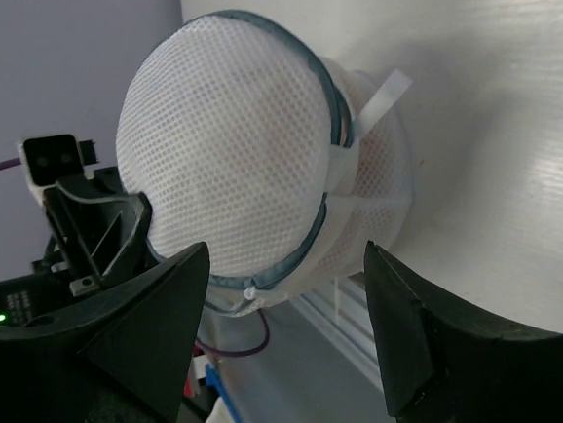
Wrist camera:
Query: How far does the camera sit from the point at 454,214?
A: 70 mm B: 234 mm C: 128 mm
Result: B
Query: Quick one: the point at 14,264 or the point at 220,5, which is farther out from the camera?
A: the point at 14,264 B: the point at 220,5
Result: A
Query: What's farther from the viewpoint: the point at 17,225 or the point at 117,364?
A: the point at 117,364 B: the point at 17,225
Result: B
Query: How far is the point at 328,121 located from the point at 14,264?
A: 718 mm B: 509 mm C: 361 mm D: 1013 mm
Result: A
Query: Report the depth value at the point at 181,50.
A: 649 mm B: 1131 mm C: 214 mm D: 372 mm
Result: C
